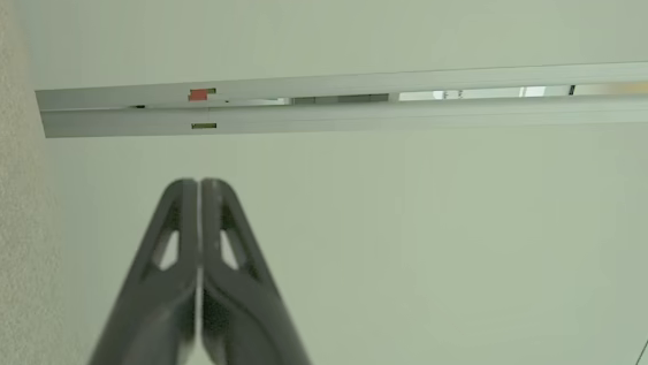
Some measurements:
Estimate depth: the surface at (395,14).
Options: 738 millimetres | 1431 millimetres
738 millimetres
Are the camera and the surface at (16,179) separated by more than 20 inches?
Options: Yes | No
No
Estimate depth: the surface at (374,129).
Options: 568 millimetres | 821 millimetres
821 millimetres
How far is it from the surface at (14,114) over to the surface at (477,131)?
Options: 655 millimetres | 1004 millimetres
655 millimetres
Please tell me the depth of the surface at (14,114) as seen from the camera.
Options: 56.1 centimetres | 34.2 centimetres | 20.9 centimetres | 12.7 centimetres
34.2 centimetres
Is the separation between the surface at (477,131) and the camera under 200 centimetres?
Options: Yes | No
Yes
